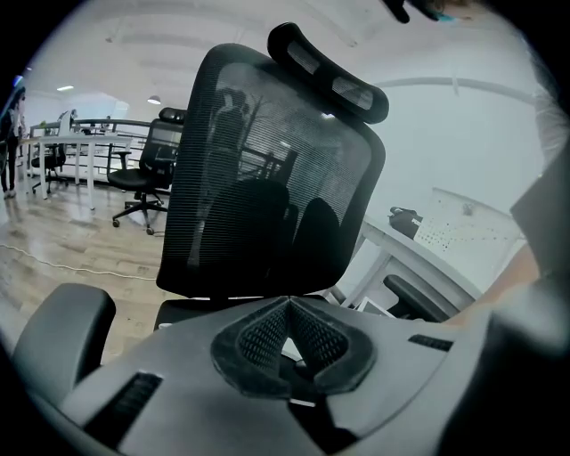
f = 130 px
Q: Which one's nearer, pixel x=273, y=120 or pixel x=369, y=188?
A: Pixel x=273, y=120 is closest.
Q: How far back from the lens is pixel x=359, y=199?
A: The camera is 14.1 inches from pixel x=359, y=199.
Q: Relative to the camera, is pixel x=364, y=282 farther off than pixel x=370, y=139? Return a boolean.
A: True
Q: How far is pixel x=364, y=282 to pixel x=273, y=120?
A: Best guess: 44.6 inches.
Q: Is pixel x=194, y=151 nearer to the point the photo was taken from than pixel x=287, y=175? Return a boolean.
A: True
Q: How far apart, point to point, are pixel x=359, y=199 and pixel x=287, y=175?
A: About 8.9 inches.
